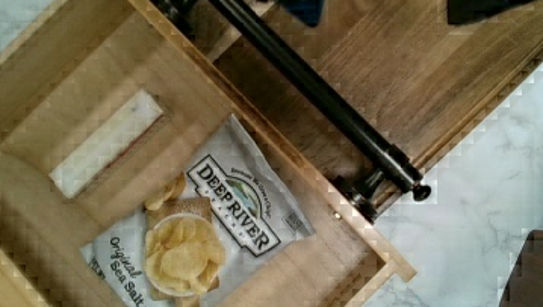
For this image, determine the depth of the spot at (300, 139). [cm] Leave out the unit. 45.6
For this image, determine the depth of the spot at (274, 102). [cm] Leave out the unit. 46.0
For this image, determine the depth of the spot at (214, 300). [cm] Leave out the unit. 41.6
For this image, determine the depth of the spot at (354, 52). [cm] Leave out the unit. 45.3
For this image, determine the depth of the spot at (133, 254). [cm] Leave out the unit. 41.9
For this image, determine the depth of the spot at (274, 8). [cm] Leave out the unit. 46.8
